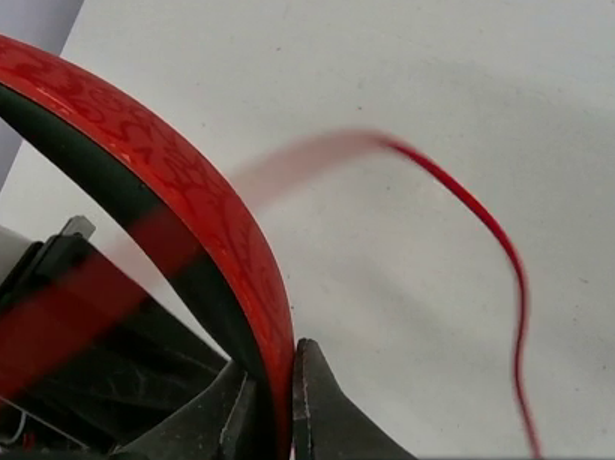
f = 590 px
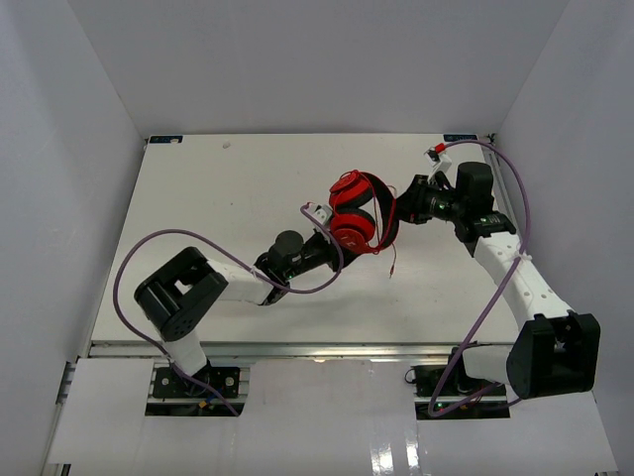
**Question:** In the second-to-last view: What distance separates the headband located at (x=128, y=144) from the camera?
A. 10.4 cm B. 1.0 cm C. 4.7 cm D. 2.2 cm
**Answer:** A. 10.4 cm

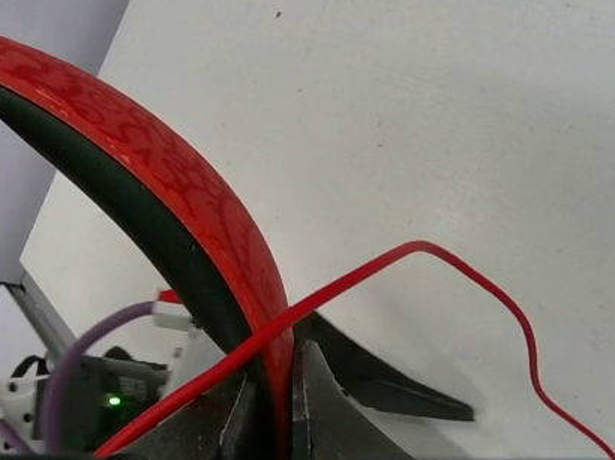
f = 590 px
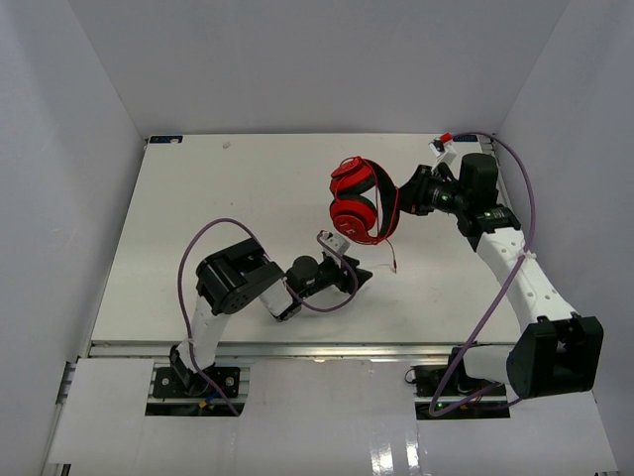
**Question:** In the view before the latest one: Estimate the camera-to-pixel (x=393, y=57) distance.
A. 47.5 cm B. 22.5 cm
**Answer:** A. 47.5 cm

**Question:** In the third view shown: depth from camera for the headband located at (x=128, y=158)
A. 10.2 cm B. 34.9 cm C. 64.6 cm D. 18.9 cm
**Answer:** A. 10.2 cm

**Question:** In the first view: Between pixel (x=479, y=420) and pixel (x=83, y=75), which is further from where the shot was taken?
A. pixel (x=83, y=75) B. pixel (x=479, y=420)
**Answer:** B. pixel (x=479, y=420)

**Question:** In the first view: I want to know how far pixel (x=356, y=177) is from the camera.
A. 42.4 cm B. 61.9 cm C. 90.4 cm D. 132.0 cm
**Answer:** A. 42.4 cm

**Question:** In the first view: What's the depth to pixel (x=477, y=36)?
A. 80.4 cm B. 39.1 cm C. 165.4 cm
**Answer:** B. 39.1 cm

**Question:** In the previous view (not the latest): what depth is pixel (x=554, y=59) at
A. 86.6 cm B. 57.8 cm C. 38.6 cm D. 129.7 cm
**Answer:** C. 38.6 cm

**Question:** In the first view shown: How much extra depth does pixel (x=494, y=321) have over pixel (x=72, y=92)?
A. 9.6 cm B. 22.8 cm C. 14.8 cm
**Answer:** B. 22.8 cm

